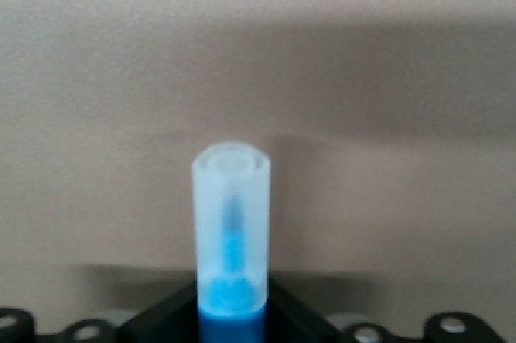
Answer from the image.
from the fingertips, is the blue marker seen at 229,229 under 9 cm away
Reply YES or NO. YES
